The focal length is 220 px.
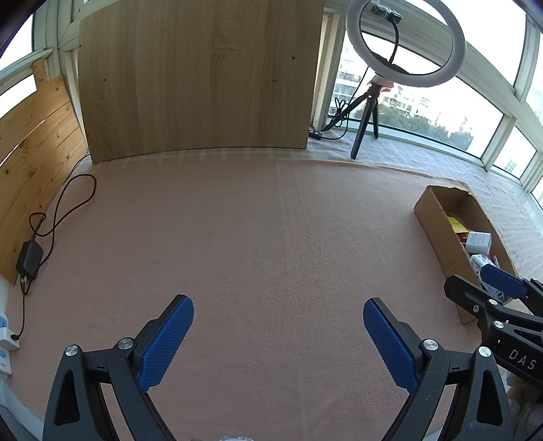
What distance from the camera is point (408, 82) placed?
35.7cm

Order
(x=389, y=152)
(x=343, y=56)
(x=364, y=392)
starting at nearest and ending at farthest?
(x=364, y=392) → (x=343, y=56) → (x=389, y=152)

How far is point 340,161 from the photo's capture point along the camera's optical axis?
453mm

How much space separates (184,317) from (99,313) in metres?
0.235

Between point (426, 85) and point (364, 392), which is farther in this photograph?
point (426, 85)

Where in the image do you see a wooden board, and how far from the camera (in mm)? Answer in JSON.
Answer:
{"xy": [202, 72], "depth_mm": 356}

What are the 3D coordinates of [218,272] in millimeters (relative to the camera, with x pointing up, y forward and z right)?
(-66, 273, -68)

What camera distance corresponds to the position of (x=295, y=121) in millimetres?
441

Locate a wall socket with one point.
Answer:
[0,324]

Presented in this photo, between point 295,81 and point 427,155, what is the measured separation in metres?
0.512

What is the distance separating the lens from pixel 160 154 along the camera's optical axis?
0.447 m

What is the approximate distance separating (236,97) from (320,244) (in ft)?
1.093

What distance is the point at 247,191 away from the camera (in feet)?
1.230

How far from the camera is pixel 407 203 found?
0.393 meters

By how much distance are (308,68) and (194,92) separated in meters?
0.237

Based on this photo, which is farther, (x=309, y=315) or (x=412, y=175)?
(x=412, y=175)

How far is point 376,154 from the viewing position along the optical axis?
20.19 inches

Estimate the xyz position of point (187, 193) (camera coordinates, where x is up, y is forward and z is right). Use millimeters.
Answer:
(48, 364, -146)

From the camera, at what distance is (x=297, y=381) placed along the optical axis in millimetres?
190
